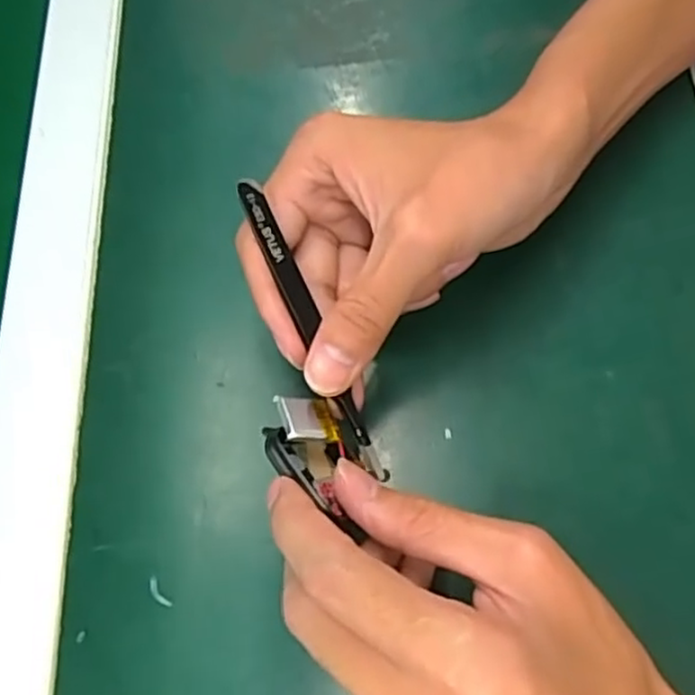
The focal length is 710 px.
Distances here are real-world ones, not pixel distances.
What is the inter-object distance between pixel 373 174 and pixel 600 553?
0.172m

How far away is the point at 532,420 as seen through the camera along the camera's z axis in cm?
30.0

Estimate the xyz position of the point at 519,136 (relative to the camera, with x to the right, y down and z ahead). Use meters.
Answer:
(0.063, -0.077, 0.262)

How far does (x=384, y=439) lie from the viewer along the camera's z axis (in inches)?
11.71

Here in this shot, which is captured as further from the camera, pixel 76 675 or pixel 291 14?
pixel 291 14

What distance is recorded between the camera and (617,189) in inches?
13.02

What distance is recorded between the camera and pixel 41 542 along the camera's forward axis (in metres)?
0.290

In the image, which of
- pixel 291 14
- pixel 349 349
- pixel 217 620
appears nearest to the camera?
pixel 349 349

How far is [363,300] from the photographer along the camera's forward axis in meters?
0.247

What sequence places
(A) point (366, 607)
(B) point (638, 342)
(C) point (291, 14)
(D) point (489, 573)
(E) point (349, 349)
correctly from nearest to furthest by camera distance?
(A) point (366, 607) < (D) point (489, 573) < (E) point (349, 349) < (B) point (638, 342) < (C) point (291, 14)

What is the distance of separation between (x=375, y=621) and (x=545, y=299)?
0.593 ft

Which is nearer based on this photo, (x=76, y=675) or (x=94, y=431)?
(x=76, y=675)

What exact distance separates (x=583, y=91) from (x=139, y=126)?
0.216 metres

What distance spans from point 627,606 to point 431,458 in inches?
3.65

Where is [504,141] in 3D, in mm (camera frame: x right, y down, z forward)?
(57, -75, 259)

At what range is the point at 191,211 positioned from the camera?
34.9cm

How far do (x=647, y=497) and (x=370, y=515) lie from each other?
127 millimetres

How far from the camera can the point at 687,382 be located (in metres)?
0.305

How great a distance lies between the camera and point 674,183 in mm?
332

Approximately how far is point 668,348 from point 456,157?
0.135 m

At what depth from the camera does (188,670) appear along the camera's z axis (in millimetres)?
270

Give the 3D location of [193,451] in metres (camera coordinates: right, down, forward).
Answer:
(-0.065, 0.044, 0.300)

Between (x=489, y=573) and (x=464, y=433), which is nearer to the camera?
(x=489, y=573)
